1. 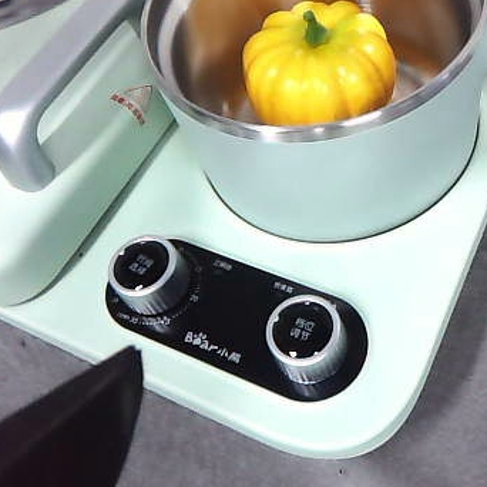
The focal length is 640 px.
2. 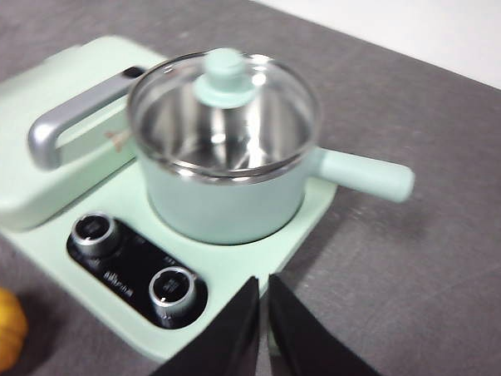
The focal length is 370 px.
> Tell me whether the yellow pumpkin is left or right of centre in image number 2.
left
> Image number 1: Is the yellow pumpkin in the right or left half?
right
